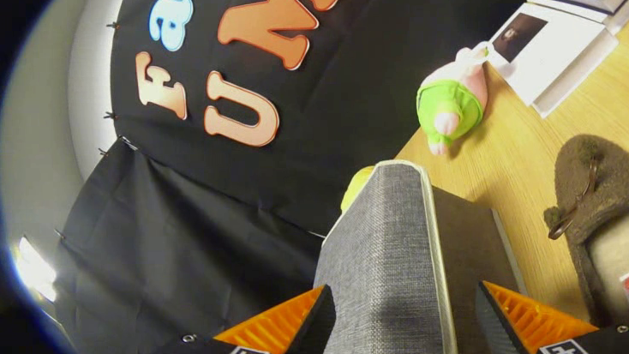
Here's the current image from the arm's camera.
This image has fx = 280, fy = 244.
Query: Please report the distance between the lens and the point at <567, 104>.
Options: 371 mm | 223 mm
Result: 223 mm
Query: Please report the distance between the lens and the point at <529, 294>.
Options: 191 mm | 41 mm | 114 mm | 68 mm
Result: 191 mm
Query: Please report the distance between the lens and the point at <386, 141>.
Options: 2950 mm | 854 mm | 1587 mm | 5484 mm
Result: 854 mm
Query: Please report the distance between the lens and the point at <480, 131>.
Options: 201 mm | 48 mm | 414 mm | 98 mm
Result: 414 mm
Query: Please report the distance between the lens and the point at <458, 201>.
Options: 156 mm | 278 mm
Result: 278 mm
Query: Please report the distance between the lens and the point at <481, 38>.
Options: 527 mm | 1128 mm
Result: 527 mm
Query: does the camera sit more than 1300 mm from the point at <283, 79>
Options: No | Yes
Result: No
